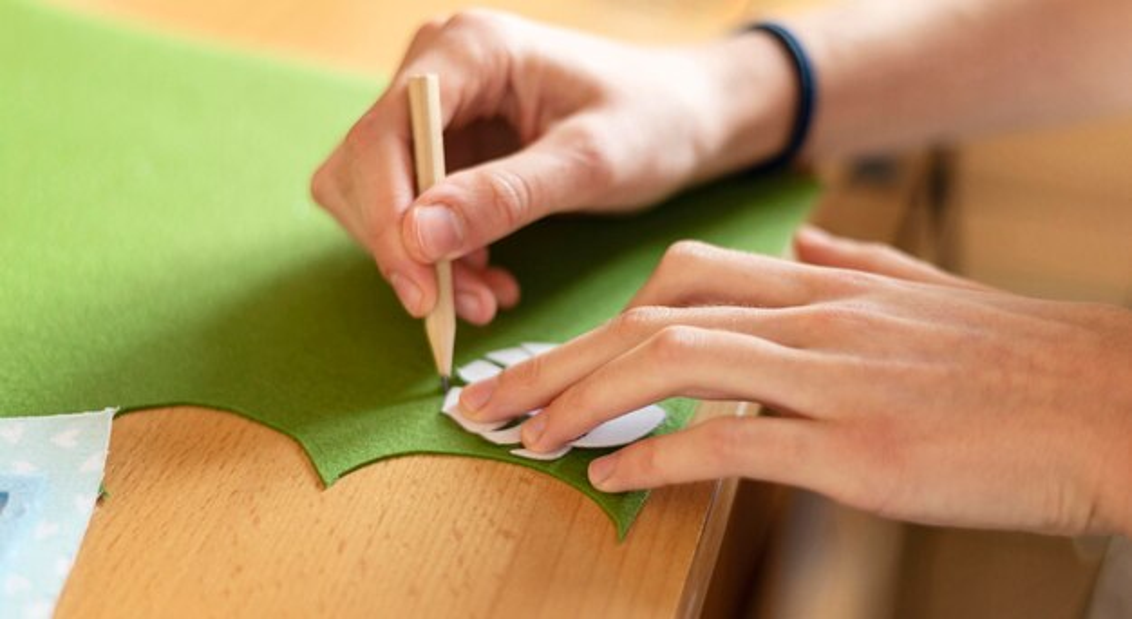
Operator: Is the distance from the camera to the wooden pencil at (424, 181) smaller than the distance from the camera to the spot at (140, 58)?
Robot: Yes
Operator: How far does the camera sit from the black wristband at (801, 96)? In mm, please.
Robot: The camera is 578 mm from the black wristband at (801, 96).
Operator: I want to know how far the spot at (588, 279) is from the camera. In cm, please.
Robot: 51.8 cm from the camera.
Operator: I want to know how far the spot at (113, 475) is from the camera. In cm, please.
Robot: Roughly 42.5 cm from the viewpoint.
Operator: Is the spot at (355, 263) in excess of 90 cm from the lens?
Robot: No
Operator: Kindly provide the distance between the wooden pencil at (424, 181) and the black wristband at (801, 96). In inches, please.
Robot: About 6.6 in, straight-line.
